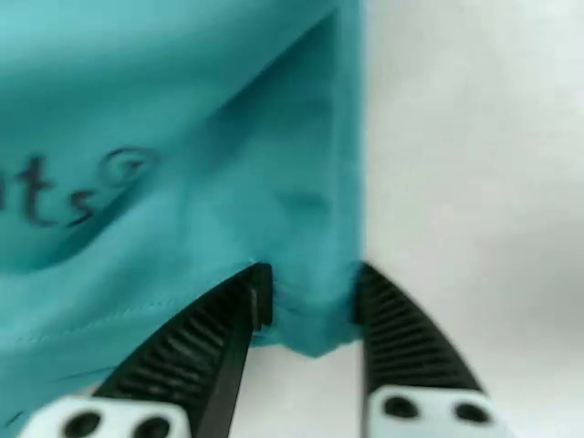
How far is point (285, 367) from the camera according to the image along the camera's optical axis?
13.8 centimetres

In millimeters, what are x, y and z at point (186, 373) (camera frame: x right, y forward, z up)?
(-22, 86, -33)

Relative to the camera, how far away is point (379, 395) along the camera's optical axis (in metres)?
0.077

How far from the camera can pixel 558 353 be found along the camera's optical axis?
5.19 inches

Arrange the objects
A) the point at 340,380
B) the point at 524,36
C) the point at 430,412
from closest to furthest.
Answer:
the point at 430,412 < the point at 524,36 < the point at 340,380

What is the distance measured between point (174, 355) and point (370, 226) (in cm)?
6.5

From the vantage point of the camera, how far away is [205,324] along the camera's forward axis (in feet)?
0.330

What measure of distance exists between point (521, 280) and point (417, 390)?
0.066 m

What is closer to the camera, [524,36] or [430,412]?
[430,412]

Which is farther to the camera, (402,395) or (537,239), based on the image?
(537,239)

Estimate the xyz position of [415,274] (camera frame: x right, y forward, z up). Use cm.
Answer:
(3.8, 12.7, -1.7)

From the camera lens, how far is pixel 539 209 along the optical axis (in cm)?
11.8

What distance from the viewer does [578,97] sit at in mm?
108

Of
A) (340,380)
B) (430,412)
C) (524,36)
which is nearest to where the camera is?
(430,412)

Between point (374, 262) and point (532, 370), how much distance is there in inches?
2.53

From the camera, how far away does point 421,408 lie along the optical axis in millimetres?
74

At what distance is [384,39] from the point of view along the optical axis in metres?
0.106

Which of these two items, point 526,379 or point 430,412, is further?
point 526,379

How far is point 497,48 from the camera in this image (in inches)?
4.15

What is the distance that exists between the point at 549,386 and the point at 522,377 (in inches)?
0.40

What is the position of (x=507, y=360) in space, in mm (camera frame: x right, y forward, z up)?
(70, 134, -46)

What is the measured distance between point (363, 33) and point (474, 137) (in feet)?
0.135

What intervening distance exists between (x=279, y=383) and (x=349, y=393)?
0.95 inches
